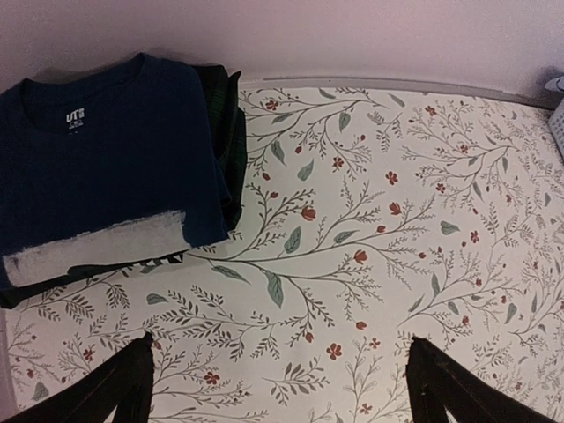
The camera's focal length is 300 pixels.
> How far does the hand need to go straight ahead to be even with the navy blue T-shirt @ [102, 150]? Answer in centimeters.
Roughly 16.2 cm.
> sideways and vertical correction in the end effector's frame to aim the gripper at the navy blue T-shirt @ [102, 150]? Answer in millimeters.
Left: 153 mm, then up: 35 mm.
